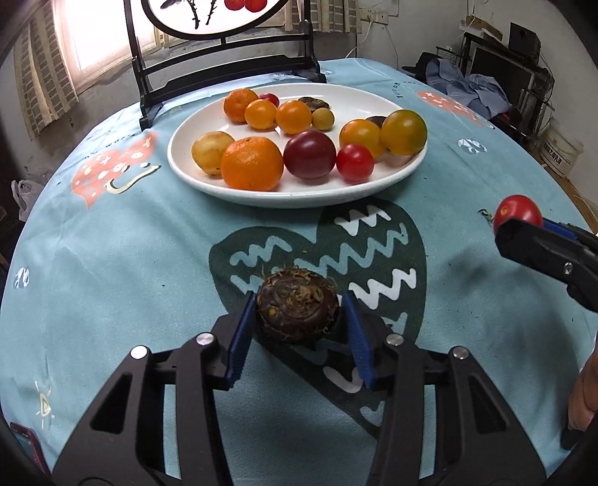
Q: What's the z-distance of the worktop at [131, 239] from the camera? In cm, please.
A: It's 15.3cm away.
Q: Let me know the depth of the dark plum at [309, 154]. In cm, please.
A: Depth: 15.4cm.
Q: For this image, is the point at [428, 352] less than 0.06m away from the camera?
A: nope
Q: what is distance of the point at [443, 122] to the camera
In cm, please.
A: It's 26.0cm away.
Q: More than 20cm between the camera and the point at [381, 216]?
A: nope
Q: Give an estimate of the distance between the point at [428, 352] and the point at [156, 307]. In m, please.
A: 0.150m
